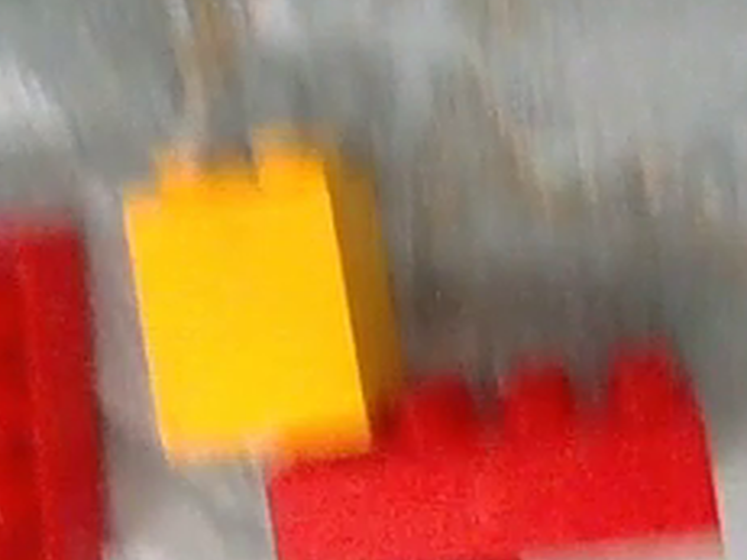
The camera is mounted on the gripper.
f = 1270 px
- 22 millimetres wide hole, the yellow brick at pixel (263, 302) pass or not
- no
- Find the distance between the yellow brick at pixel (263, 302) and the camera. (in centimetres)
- 18.4 centimetres
